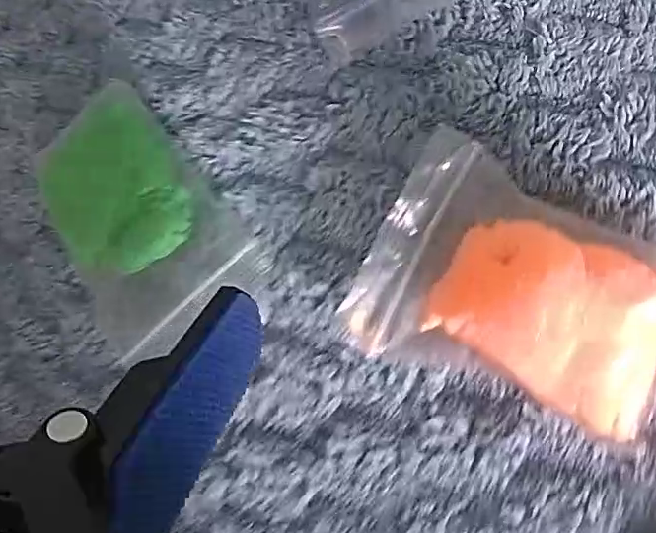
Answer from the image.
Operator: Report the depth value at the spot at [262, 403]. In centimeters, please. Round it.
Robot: 16 centimeters from the camera.
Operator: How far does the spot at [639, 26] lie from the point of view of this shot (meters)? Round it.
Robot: I'd estimate 0.14 meters.
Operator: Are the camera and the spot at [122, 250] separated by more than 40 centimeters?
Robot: No.
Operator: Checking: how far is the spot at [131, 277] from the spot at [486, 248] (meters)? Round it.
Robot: ~0.11 meters
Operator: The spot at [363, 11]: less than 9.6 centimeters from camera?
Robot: No.
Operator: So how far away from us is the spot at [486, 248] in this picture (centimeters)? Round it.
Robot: 13 centimeters from the camera.
